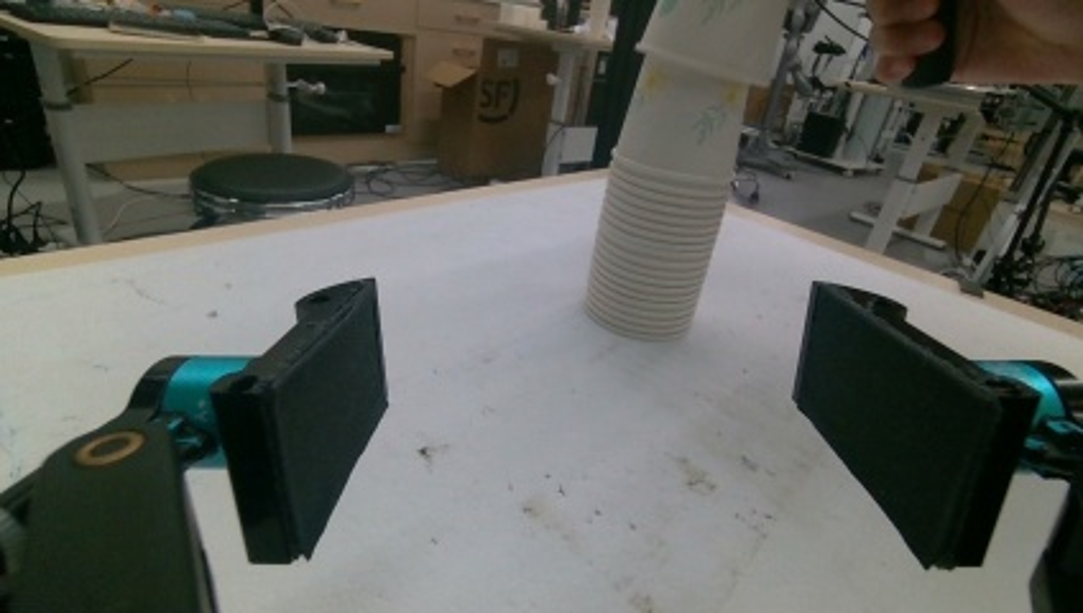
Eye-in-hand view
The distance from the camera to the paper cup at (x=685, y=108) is 11 in.
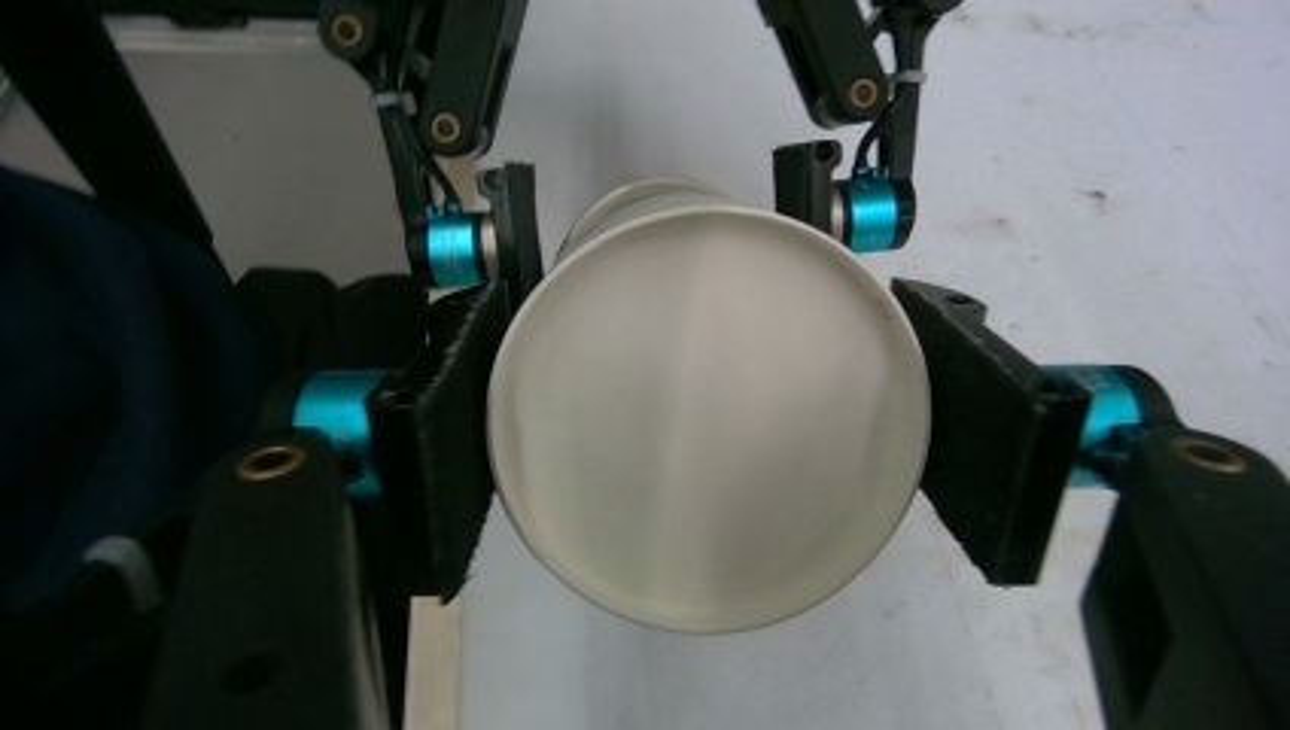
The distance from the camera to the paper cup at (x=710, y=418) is 3 in.
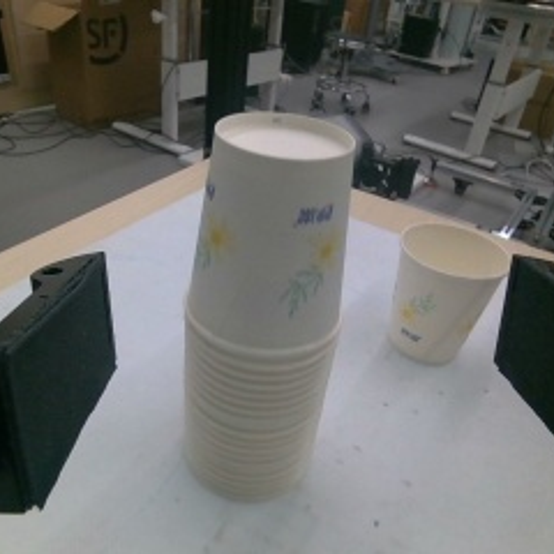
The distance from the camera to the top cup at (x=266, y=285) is 7 in.
